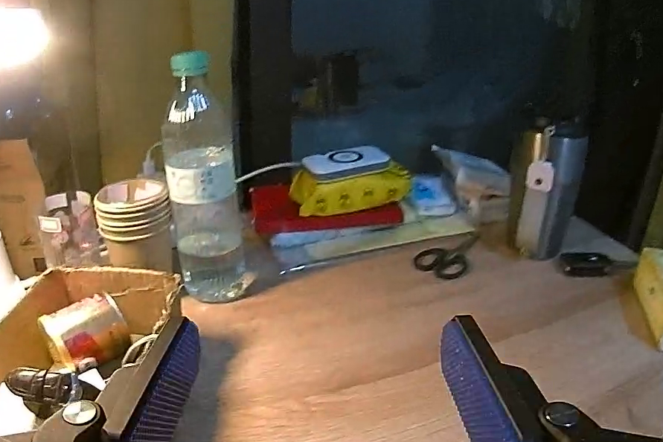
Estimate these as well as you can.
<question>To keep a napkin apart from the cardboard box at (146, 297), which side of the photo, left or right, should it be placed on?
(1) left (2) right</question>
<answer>(2)</answer>
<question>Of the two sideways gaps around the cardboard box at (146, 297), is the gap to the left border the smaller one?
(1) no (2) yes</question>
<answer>(2)</answer>
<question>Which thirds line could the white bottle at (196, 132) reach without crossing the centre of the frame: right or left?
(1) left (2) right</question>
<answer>(1)</answer>
